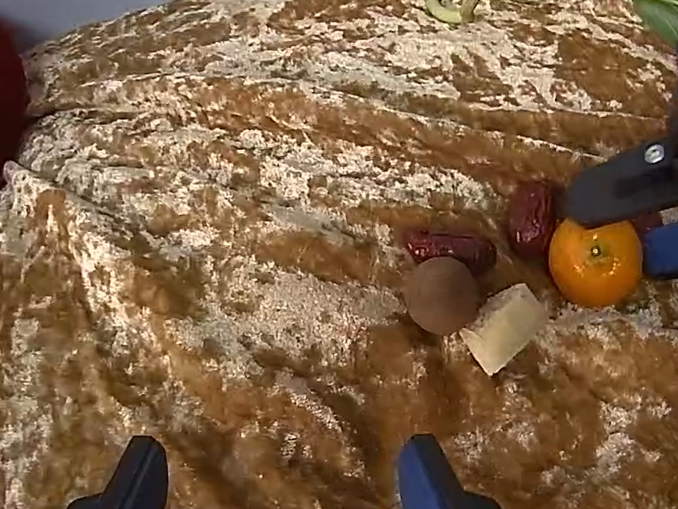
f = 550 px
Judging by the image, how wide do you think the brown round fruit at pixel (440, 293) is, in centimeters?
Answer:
2.3
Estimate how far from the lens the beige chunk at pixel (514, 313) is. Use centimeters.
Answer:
15.2
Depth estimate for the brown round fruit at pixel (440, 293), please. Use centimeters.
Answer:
16.0
